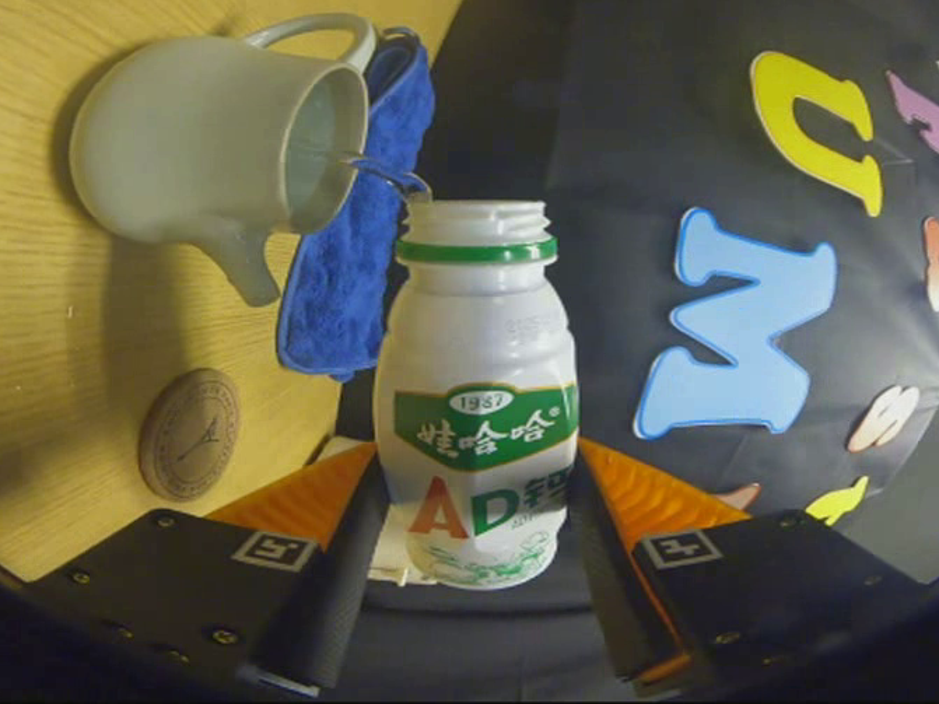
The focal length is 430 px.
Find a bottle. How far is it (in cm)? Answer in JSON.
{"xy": [476, 381], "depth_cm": 9.7}
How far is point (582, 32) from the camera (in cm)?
44.0
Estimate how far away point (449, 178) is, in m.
0.456
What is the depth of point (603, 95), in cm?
44.6
